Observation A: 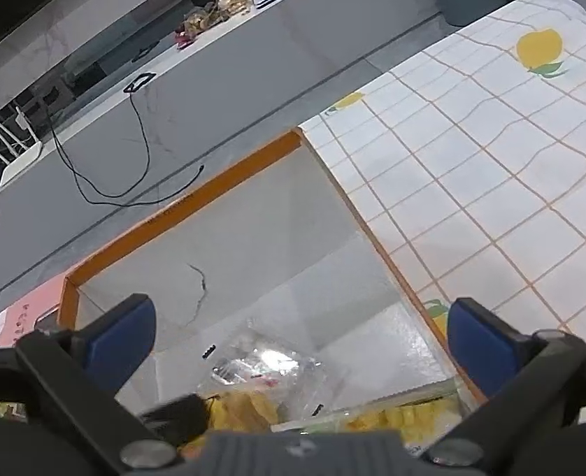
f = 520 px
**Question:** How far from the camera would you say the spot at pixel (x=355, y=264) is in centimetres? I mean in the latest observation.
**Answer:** 39.8 centimetres.

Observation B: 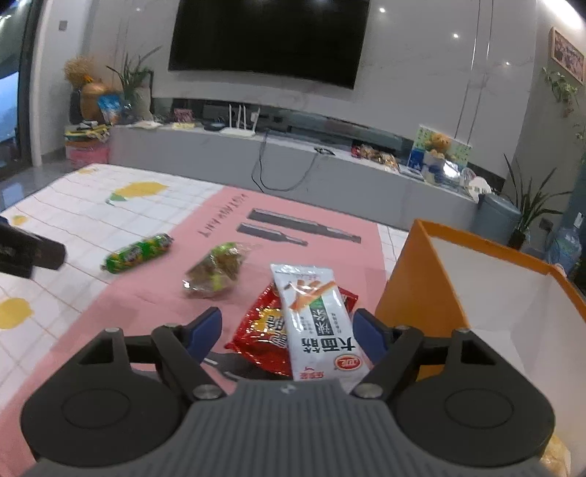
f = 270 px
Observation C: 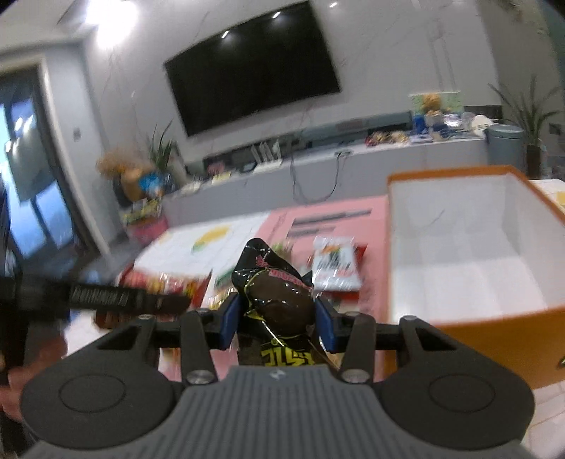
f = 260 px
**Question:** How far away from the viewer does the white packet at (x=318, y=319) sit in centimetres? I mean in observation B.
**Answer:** The white packet at (x=318, y=319) sits about 21.1 centimetres away.

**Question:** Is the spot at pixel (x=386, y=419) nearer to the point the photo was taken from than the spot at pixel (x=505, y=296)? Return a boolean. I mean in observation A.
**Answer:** True

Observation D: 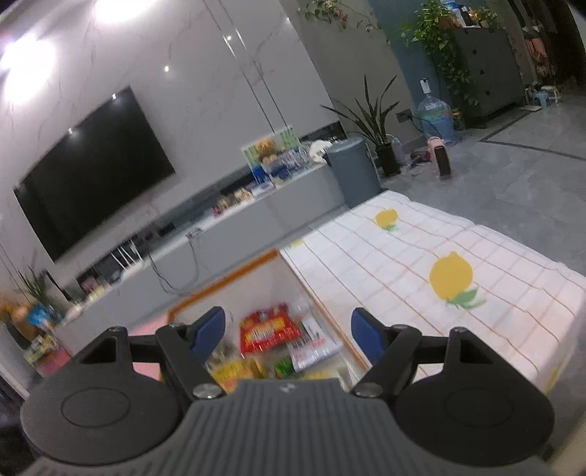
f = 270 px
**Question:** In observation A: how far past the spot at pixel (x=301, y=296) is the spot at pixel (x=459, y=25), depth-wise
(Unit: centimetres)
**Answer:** Just about 102.7 centimetres.

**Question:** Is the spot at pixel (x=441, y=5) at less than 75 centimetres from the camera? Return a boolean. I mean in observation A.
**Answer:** False

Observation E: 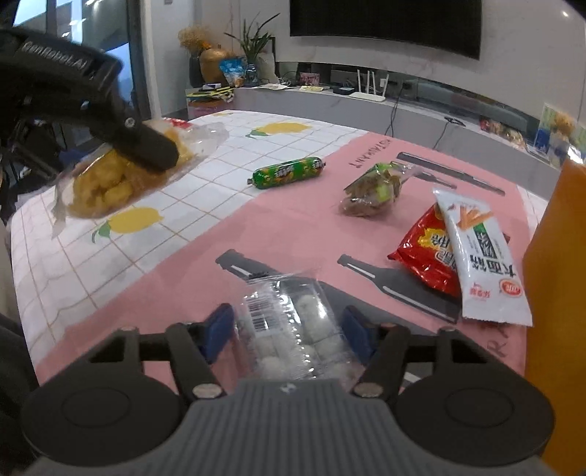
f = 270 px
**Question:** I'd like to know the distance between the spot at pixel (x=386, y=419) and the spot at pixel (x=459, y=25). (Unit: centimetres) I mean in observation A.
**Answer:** The distance is about 145.6 centimetres.

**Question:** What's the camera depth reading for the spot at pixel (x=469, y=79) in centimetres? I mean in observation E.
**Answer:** About 105.9 centimetres from the camera.

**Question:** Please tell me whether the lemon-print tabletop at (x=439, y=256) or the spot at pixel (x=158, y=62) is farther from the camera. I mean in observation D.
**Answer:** The spot at pixel (x=158, y=62), it's more distant.

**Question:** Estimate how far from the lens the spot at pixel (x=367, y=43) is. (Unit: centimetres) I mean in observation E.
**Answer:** I'd estimate 127.1 centimetres.

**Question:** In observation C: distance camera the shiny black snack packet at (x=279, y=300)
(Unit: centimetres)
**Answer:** About 12.8 centimetres from the camera.

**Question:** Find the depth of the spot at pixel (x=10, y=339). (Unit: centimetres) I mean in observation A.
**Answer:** 59.3 centimetres or so.

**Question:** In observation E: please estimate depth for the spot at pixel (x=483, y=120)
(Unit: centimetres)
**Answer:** Estimated at 116.2 centimetres.

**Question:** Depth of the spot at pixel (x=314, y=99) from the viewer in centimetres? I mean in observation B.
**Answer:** It's 145.3 centimetres away.

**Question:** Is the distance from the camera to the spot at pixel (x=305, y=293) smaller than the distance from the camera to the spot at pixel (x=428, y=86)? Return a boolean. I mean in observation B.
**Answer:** True

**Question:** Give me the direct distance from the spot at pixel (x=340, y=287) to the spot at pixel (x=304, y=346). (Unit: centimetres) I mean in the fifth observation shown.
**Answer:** roughly 7.0 centimetres

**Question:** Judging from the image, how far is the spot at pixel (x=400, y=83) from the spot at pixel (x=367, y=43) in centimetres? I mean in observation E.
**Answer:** roughly 32.9 centimetres

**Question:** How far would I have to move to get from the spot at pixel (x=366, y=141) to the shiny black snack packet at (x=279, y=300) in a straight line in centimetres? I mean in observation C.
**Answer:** About 174.3 centimetres, straight-line.

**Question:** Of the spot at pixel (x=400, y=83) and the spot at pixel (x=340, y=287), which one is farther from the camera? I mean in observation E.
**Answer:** That's the spot at pixel (x=400, y=83).

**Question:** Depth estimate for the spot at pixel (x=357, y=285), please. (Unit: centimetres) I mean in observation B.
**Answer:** I'd estimate 31.4 centimetres.

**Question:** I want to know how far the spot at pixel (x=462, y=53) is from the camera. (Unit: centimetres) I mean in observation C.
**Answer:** Roughly 109.4 centimetres from the viewpoint.

